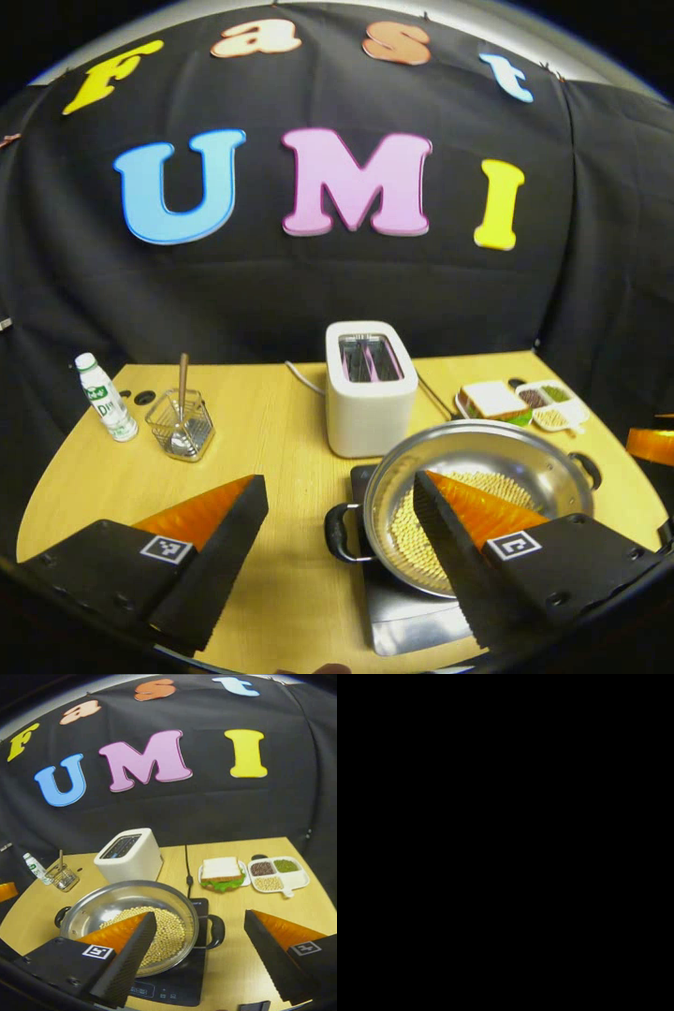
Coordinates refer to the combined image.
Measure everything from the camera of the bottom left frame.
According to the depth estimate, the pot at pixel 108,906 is 35.7 cm from the camera.
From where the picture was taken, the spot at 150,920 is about 13.1 cm away.
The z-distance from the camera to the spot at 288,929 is 7.8 cm.
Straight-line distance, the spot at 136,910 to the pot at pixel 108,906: 7.9 cm.
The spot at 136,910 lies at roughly 33.7 cm from the camera.
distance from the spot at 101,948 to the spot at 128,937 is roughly 2.8 cm
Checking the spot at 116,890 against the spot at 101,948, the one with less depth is the spot at 101,948.
